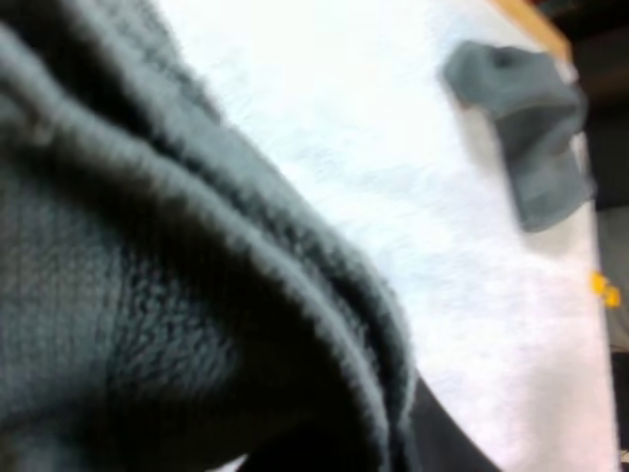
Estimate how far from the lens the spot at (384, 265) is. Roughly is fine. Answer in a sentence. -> Its depth is about 42 centimeters.
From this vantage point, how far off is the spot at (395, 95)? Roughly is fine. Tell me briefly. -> 47 centimeters or so.
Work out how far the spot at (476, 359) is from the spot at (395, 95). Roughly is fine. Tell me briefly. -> Around 22 centimeters.
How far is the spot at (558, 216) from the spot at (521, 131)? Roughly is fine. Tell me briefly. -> Around 10 centimeters.
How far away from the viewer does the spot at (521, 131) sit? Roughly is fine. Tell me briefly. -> Maybe 58 centimeters.
